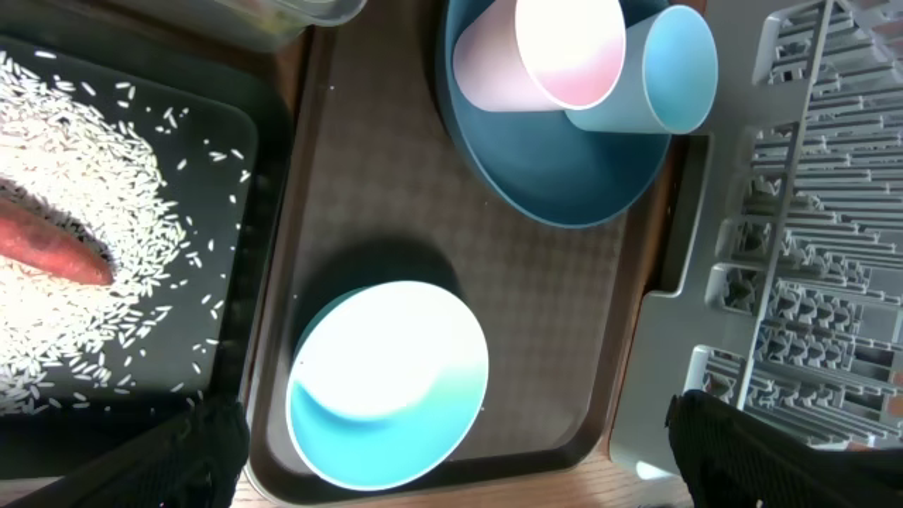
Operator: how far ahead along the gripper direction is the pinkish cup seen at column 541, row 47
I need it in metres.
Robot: 0.220 m
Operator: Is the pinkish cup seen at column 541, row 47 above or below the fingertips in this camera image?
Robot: above
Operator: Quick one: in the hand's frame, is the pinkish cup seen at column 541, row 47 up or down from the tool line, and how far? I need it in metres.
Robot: up by 0.064 m
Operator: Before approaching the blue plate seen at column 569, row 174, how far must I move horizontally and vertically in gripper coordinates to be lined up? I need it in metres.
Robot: right by 0.087 m; down by 0.026 m
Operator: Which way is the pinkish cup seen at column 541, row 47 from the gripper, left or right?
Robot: right
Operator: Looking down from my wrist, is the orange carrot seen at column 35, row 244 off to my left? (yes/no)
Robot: yes
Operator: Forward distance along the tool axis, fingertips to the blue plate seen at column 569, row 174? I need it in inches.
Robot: 10.6 in
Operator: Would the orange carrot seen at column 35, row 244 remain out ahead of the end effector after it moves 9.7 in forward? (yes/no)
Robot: no
